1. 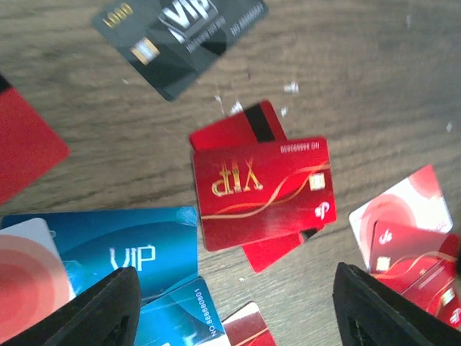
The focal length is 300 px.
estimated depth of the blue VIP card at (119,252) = 14 cm
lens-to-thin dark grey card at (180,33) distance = 16 cm
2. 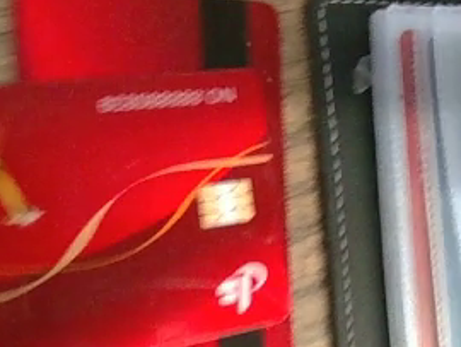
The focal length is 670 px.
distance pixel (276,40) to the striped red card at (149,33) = 3 cm
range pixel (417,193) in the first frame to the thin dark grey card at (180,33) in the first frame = 19 cm
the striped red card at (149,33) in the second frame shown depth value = 14 cm
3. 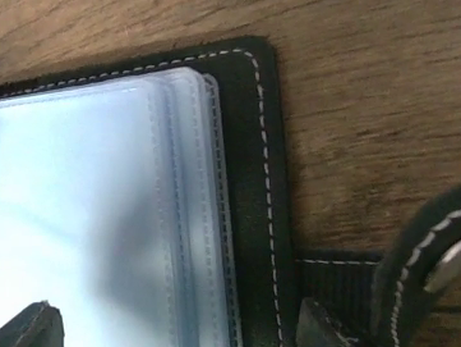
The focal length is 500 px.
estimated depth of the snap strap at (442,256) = 9 cm
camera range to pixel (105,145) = 10 cm
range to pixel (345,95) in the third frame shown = 10 cm
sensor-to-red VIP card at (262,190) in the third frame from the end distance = 17 cm
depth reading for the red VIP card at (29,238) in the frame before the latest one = 13 cm
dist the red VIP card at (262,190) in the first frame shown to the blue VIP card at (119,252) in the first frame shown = 8 cm
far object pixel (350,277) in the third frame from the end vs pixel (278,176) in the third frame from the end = pixel (278,176) in the third frame from the end
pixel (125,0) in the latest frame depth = 11 cm
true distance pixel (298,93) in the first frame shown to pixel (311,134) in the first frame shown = 3 cm
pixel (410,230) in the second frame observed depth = 14 cm
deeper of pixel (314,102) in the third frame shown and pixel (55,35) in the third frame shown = pixel (55,35) in the third frame shown
